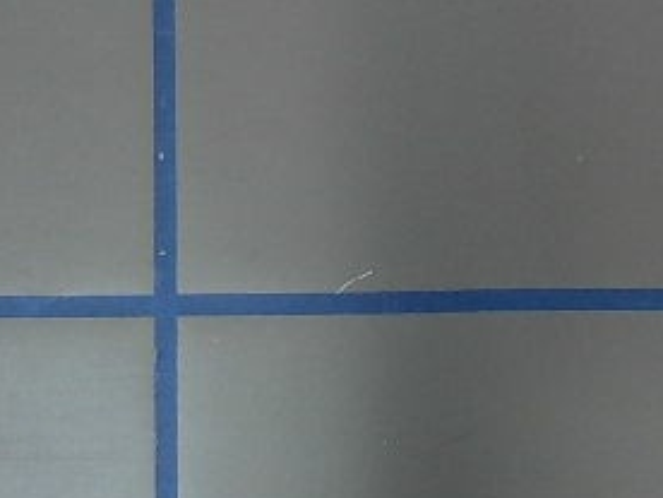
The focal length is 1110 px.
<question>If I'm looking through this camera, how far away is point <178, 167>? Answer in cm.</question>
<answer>50.2</answer>
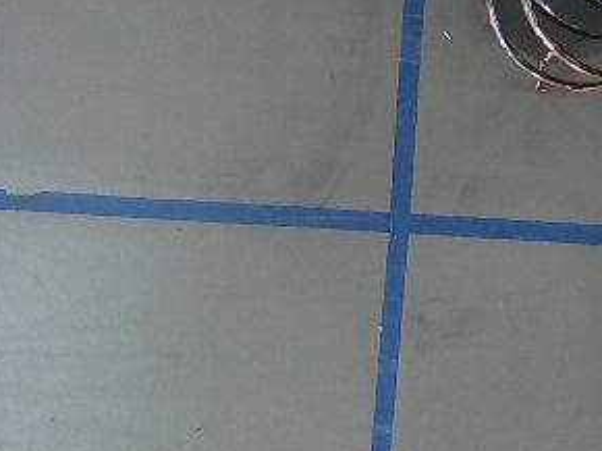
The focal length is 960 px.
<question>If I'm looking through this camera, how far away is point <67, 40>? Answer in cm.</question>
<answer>46.1</answer>
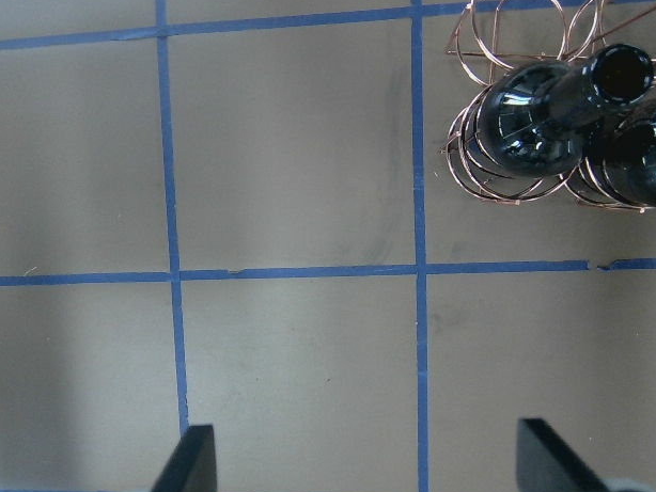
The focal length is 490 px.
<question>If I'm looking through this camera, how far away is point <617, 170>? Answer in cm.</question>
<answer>32.3</answer>
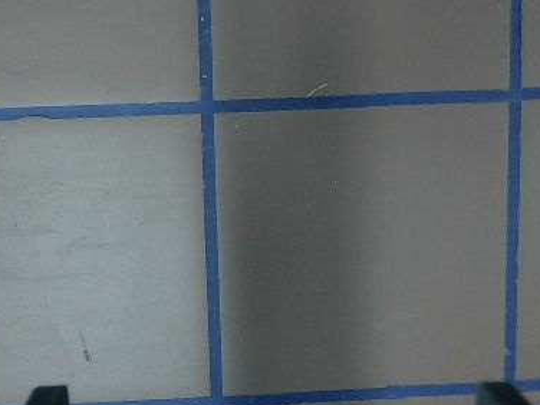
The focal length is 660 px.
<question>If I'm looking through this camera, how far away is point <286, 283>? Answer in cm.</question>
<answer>54.0</answer>
